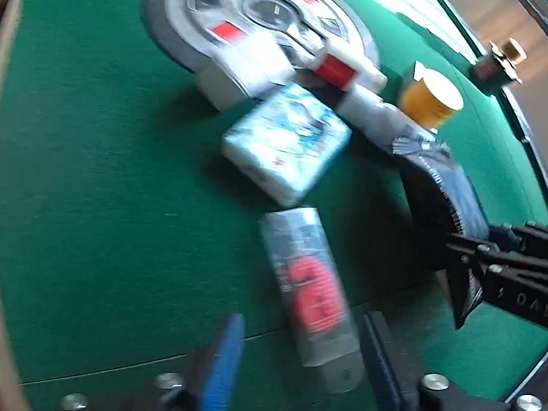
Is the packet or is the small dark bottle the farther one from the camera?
the small dark bottle
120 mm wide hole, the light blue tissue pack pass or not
yes
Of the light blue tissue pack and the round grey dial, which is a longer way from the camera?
the round grey dial
